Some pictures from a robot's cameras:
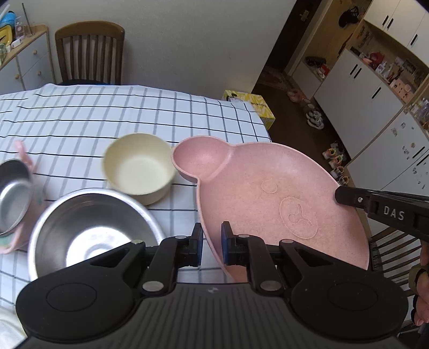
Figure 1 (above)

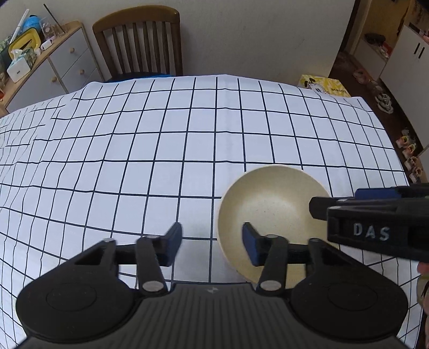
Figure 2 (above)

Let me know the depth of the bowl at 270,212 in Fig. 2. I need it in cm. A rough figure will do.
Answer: Depth: 20 centimeters.
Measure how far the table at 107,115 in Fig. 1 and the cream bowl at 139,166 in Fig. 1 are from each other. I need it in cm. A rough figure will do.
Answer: Around 16 centimeters, point to point.
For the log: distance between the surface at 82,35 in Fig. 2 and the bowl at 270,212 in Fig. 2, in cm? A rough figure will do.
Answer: roughly 110 centimeters
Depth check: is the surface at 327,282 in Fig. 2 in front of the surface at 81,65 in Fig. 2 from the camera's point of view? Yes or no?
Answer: Yes
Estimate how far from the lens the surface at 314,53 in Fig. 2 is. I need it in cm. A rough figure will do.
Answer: Somewhere near 78 centimeters.
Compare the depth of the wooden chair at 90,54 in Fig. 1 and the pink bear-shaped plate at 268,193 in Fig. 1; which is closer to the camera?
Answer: I'd say the pink bear-shaped plate.
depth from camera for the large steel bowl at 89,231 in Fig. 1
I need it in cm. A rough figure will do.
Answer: I'd estimate 25 centimeters.
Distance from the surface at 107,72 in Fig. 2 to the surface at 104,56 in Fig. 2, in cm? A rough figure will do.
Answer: My estimate is 15 centimeters.
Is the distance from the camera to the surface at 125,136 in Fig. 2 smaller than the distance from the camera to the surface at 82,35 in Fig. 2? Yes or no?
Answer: Yes
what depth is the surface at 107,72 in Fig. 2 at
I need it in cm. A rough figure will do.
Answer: The camera is 91 centimeters from the surface at 107,72 in Fig. 2.
